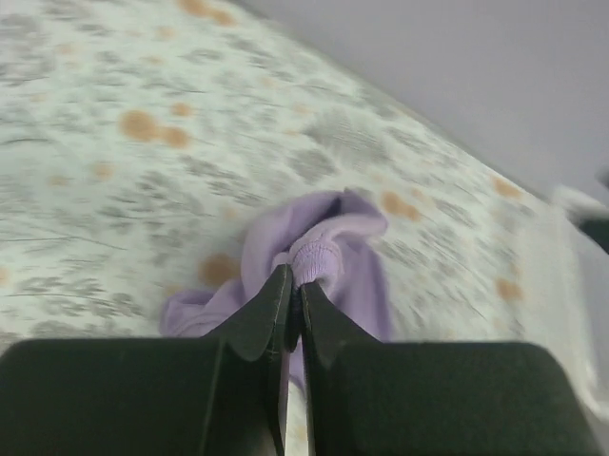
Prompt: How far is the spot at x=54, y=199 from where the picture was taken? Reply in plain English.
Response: From the lens, the spot at x=54, y=199 is about 13.9in away.

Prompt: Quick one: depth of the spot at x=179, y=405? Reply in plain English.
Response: The spot at x=179, y=405 is at a depth of 1.3in.

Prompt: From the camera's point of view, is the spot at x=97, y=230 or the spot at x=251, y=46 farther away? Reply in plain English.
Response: Comparing the spot at x=251, y=46 with the spot at x=97, y=230, the object at greater depth is the spot at x=251, y=46.

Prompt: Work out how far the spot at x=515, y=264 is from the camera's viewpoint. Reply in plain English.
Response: Along the camera's viewing axis, the spot at x=515, y=264 is 26.5in out.

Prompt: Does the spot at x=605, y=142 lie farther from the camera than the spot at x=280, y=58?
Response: yep

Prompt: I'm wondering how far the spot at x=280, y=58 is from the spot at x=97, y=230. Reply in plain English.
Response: Straight-line distance, the spot at x=97, y=230 to the spot at x=280, y=58: 13.7in.

